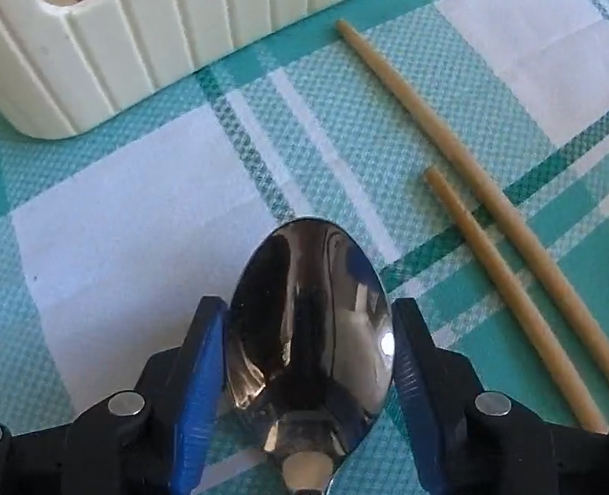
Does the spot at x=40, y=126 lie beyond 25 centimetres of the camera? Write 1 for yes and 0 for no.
0

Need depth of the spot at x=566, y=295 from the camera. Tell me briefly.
About 12.8 centimetres.

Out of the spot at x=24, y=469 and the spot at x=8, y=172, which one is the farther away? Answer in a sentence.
The spot at x=8, y=172, it's more distant.

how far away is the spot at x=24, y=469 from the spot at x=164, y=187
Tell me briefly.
About 9.3 centimetres apart.

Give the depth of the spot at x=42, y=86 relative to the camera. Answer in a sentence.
It's 11.7 centimetres away.

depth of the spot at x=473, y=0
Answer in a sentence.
It's about 16.8 centimetres away.

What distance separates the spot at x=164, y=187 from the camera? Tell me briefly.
Depth: 14.1 centimetres.

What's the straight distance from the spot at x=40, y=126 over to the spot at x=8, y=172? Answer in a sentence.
They're about 2.2 centimetres apart.

